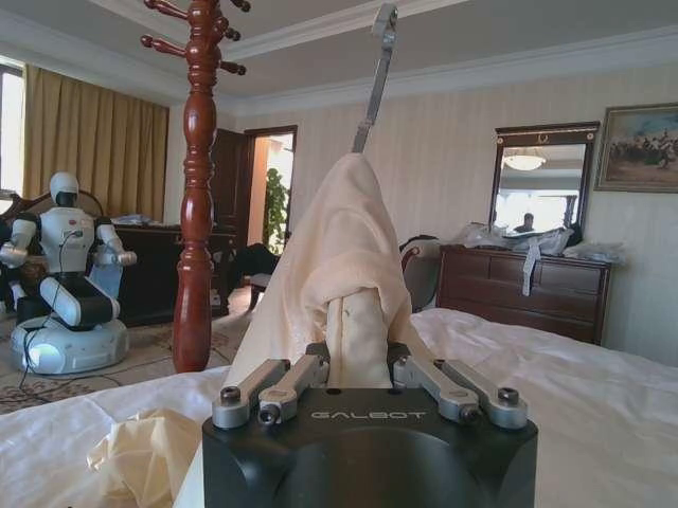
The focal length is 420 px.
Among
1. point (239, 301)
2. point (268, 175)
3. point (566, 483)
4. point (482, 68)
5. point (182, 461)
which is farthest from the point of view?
point (268, 175)

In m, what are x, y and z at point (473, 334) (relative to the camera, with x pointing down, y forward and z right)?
(0.276, 1.455, 0.489)

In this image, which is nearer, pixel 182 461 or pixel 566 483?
pixel 182 461

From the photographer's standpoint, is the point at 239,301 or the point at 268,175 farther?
the point at 268,175

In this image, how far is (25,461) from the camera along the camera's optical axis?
0.527 meters

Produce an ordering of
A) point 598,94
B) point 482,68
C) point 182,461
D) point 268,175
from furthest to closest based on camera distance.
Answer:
point 268,175 > point 482,68 > point 598,94 > point 182,461

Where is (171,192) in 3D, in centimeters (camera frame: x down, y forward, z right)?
(-84.9, 543.7, -214.1)

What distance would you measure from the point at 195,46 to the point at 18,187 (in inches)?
170.58

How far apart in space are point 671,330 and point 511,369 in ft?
8.360

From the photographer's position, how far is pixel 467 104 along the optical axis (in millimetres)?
3707

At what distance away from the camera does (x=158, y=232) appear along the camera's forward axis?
322.3 centimetres

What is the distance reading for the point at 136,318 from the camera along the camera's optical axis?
10.541 feet

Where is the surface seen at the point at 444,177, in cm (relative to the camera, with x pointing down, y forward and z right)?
(-73.5, 383.4, 102.1)

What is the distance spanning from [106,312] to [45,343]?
328 millimetres

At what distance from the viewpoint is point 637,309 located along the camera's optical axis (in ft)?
9.653

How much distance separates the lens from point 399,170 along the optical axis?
162.16 inches

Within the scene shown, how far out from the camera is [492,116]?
3.573m

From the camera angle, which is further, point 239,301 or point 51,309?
point 239,301

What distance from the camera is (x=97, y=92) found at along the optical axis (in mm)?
4726

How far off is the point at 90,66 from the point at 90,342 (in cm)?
316.9

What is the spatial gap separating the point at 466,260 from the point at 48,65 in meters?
4.446

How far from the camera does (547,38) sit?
3106mm

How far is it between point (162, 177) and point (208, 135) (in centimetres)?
492.4
